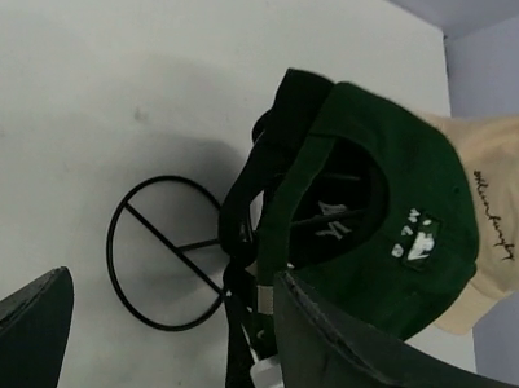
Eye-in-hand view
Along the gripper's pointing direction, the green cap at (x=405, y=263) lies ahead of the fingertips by 3.0 inches.
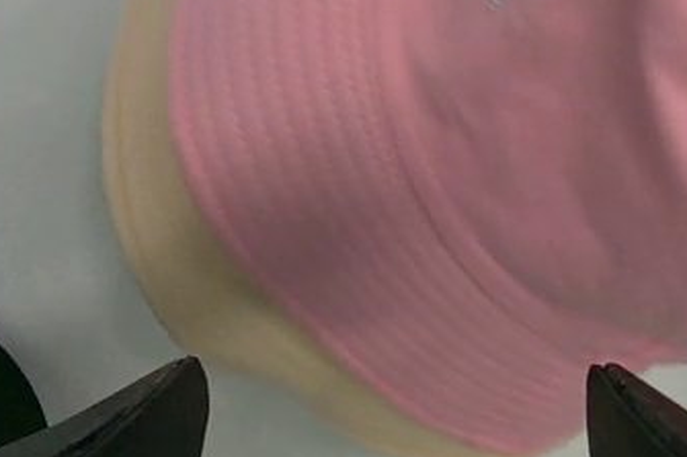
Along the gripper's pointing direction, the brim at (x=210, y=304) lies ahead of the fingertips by 3.3 inches.
